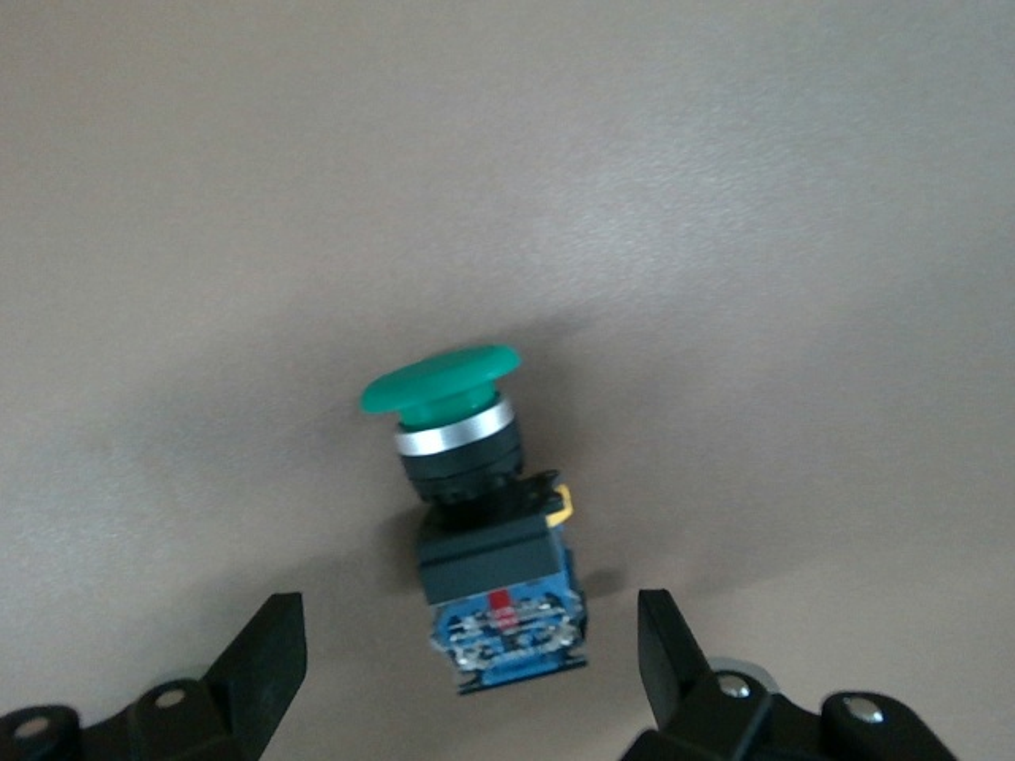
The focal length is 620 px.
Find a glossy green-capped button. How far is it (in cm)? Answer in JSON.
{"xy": [435, 392], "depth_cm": 14.3}
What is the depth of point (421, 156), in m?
0.16
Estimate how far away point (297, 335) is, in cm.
16.7
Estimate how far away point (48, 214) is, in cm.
16.5
